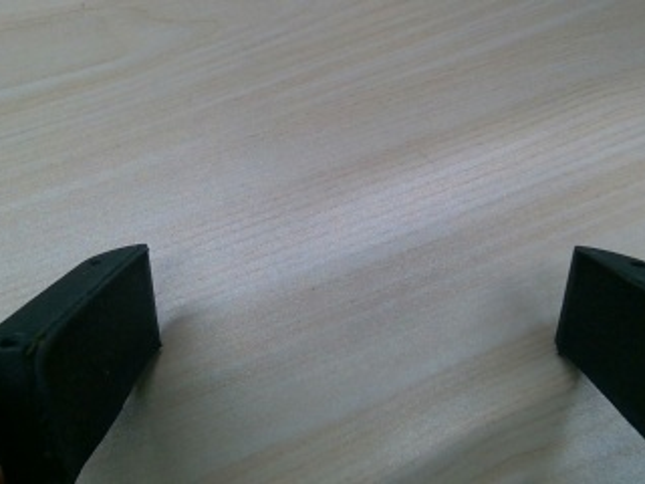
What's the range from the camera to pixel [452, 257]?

0.110 metres.

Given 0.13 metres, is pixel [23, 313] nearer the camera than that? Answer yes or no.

Yes.

